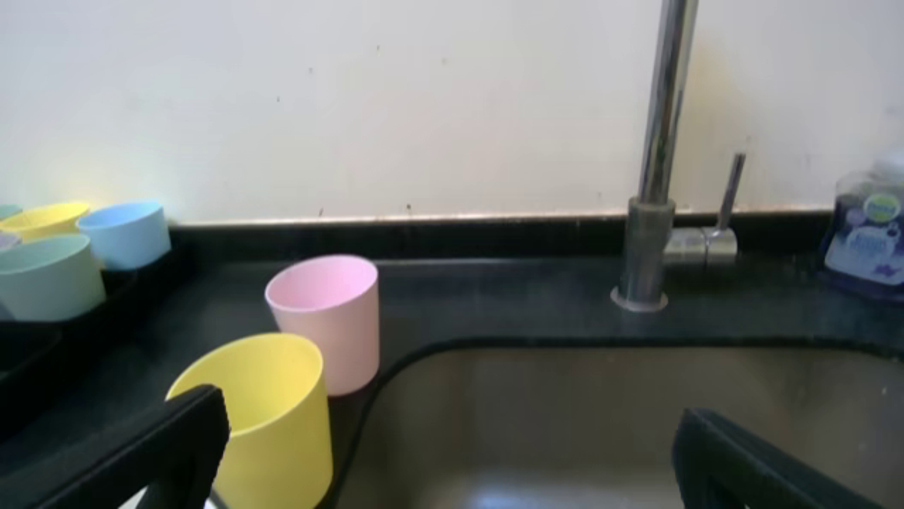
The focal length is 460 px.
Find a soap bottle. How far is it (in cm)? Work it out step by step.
Location: (862, 245)
Endpoints: (863, 173), (863, 293)
Apparent span = 293 - 173 = 120 px
True span ≈ 11.0 cm
Distance = focal length × true span / apparent span = 460 × 11.0 / 120 = 42.2 cm
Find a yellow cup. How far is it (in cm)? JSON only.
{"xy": [274, 474], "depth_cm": 22.2}
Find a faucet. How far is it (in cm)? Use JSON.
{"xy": [657, 245], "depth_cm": 39.2}
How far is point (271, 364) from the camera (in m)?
0.270
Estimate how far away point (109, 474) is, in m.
0.066
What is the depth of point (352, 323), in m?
0.312
